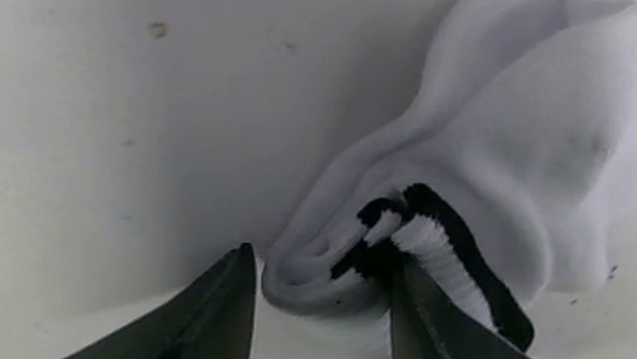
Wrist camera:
How much space is there between your fingertips and the white sock?
(A) 50mm
(B) 79mm
(B)
